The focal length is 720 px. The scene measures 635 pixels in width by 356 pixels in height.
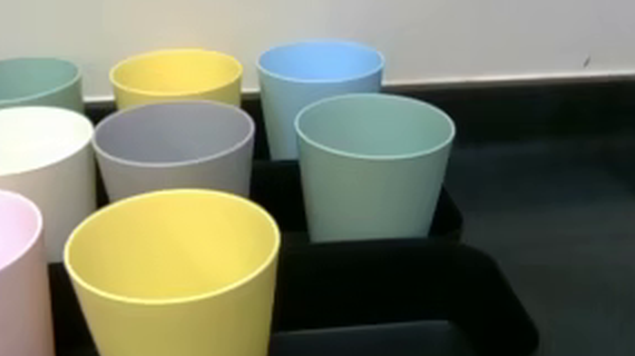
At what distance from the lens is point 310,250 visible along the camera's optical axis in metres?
0.321

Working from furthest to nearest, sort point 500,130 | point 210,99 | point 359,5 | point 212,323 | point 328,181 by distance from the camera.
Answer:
point 500,130 > point 359,5 > point 210,99 > point 328,181 > point 212,323

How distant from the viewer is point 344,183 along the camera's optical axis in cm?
33.1

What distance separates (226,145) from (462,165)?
0.204 m

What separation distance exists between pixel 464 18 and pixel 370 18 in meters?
0.063

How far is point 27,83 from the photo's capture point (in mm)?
424

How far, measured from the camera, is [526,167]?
19.94 inches

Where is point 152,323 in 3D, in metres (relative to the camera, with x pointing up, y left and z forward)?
(-0.048, 0.054, 0.232)

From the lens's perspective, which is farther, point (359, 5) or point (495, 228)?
point (359, 5)

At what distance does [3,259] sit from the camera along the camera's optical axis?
287 mm

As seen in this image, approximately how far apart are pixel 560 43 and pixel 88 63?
0.314 meters

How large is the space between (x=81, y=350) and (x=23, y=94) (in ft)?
0.575

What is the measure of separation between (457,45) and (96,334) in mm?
333

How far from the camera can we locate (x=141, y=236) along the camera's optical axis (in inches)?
11.34

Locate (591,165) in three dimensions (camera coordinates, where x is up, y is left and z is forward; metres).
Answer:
(0.007, -0.189, 0.511)

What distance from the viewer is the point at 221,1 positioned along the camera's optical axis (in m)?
0.458

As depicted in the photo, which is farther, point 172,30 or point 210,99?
point 172,30

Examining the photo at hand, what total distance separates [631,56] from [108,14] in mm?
354

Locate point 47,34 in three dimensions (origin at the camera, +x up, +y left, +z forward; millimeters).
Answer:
(88, 167, 452)

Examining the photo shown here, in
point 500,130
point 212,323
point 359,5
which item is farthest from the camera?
point 500,130

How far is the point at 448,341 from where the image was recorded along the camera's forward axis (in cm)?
33.7

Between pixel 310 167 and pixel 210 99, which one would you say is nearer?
pixel 310 167

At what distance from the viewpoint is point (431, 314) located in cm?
34.6
